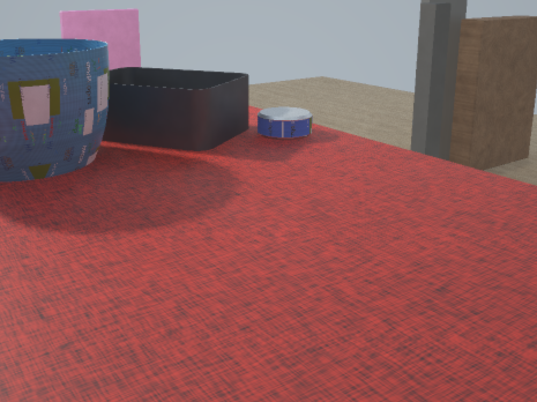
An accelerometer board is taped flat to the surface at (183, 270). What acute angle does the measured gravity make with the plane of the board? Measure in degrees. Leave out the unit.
90
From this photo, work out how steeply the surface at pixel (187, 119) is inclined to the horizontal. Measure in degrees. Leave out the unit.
90
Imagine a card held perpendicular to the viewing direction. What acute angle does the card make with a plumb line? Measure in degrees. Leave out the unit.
20
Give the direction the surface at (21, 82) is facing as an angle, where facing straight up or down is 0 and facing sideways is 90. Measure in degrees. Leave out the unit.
88
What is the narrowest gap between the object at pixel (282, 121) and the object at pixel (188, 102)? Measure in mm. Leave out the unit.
21
